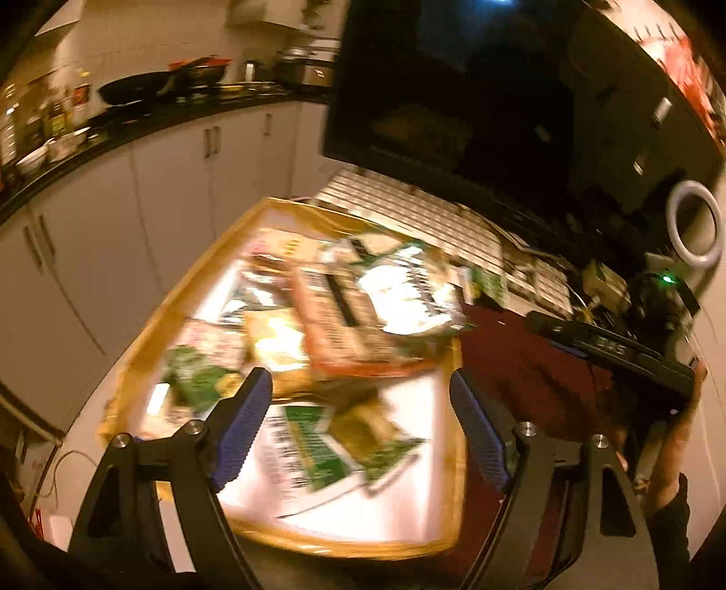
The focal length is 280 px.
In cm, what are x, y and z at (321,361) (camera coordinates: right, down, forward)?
(-2.2, 3.4, 15.6)

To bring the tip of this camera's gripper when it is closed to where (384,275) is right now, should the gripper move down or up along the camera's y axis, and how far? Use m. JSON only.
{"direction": "up", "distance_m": 0.057}

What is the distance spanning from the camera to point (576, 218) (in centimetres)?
35.5

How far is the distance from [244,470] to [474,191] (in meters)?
0.461

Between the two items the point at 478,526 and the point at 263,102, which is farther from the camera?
the point at 263,102

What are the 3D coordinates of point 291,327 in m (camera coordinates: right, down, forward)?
(-0.048, 0.019, 0.192)

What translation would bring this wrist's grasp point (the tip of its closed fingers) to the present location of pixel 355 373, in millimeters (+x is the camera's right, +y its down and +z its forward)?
(-2, 9, 37)

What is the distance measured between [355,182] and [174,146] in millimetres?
764

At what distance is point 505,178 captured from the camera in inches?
14.39

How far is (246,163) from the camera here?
1117 millimetres

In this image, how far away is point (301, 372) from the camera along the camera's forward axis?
176 mm

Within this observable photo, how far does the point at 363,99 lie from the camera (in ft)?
1.125

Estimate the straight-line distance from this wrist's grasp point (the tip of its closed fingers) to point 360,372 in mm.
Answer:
41

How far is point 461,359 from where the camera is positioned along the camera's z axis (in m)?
0.260

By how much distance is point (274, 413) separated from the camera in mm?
165

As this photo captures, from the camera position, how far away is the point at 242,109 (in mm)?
901

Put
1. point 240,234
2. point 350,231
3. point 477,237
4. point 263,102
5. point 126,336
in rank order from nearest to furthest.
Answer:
point 240,234 < point 350,231 < point 477,237 < point 126,336 < point 263,102

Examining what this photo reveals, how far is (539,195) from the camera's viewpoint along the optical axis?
360 millimetres

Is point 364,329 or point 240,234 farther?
point 240,234

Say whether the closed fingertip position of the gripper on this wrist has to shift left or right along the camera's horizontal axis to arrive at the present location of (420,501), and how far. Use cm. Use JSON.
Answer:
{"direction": "right", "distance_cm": 4.3}

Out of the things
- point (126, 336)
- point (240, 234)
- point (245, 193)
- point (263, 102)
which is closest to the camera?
point (240, 234)

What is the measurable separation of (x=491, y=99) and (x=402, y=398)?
15.81 inches

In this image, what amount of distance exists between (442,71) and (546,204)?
0.264 m

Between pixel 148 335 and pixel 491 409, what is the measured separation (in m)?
0.202

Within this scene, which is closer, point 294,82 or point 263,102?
point 263,102

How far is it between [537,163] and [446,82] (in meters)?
0.183

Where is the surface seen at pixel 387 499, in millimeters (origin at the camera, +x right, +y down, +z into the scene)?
(19, 133, 154)
